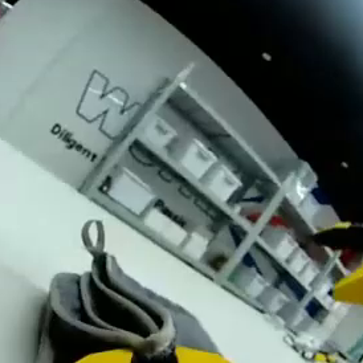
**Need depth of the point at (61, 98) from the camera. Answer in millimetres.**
~2393 millimetres

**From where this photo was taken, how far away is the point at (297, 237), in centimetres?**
~372.5 centimetres

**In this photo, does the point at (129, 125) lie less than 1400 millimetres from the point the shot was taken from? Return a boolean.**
false

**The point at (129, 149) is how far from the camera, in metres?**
~2.726 metres

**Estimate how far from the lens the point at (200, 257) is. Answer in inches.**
~113.1 inches

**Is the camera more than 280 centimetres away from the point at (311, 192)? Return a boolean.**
true

